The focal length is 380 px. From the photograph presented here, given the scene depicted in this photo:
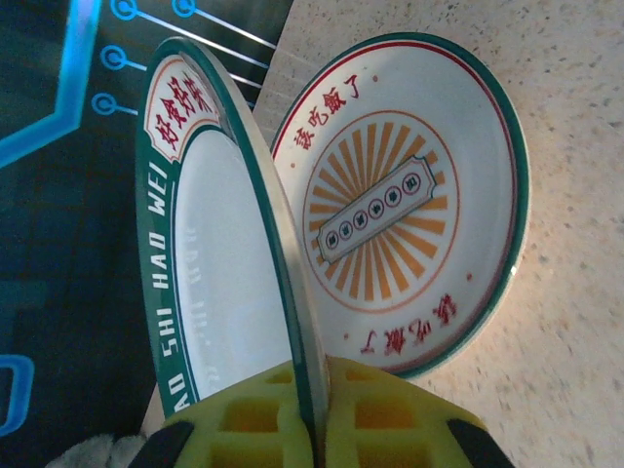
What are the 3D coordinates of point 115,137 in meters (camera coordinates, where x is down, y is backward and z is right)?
(-0.085, -0.321, -0.167)

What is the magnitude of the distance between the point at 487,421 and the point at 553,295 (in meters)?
0.068

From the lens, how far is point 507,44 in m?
0.185

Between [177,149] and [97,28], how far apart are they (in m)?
0.177

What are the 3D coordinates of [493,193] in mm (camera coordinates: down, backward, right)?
(-20, -168, 80)

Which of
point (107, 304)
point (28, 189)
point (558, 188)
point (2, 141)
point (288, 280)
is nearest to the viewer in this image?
point (288, 280)

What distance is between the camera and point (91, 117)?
0.995 feet

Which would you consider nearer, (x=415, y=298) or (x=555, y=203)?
(x=555, y=203)

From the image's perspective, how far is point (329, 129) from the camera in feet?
0.880

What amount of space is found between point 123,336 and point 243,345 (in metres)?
0.340

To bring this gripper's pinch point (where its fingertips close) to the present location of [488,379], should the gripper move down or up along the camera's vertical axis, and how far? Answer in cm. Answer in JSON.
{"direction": "down", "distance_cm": 3.3}

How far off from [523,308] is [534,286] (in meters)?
0.012

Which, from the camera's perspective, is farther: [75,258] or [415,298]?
[75,258]

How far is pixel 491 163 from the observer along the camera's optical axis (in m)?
0.169

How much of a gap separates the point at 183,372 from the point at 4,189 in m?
0.224

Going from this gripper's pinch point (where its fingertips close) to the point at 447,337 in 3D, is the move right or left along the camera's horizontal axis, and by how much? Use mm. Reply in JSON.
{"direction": "right", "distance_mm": 61}

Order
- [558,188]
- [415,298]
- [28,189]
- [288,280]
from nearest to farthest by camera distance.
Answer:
1. [288,280]
2. [558,188]
3. [415,298]
4. [28,189]

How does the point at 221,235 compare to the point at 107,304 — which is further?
the point at 107,304

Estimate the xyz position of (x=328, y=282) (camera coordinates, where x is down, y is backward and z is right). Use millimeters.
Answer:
(30, -263, 10)

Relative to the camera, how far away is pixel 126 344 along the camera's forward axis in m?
0.453

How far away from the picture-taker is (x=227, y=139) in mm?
134

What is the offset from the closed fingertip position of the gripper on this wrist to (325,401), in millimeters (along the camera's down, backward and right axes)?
(-5, 25, 1)

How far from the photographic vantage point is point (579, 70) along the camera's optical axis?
0.161m

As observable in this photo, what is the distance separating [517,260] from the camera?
6.08 inches

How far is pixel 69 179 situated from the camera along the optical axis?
32.1 cm

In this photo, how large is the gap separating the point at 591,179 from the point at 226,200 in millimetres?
150

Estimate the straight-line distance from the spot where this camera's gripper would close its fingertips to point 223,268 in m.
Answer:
0.095
